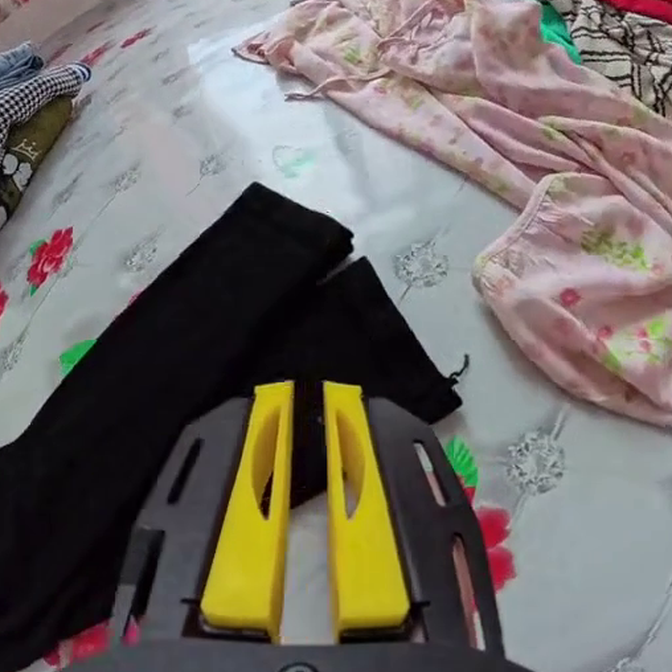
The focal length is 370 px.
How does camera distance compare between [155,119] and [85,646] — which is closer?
[85,646]

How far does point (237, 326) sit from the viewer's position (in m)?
0.232

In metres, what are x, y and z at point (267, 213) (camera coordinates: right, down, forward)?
(-0.049, -0.092, 0.268)

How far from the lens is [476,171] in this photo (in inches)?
9.87

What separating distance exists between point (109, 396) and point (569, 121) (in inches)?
15.47

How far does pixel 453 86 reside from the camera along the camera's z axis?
0.898 ft

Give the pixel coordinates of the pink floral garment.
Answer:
[602,183]

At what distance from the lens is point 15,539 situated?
192 millimetres

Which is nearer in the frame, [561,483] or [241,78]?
[561,483]

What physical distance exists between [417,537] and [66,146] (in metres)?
0.684

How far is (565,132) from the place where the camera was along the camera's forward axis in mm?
231

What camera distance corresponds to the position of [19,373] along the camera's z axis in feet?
0.929

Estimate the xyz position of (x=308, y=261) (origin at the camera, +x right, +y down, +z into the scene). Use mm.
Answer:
(-17, -49, 240)

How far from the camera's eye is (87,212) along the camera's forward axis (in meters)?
0.353

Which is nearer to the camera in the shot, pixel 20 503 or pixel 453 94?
pixel 20 503

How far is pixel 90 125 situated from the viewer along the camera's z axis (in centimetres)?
46.2

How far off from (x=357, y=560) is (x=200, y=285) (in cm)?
23.3

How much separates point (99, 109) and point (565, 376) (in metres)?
0.711
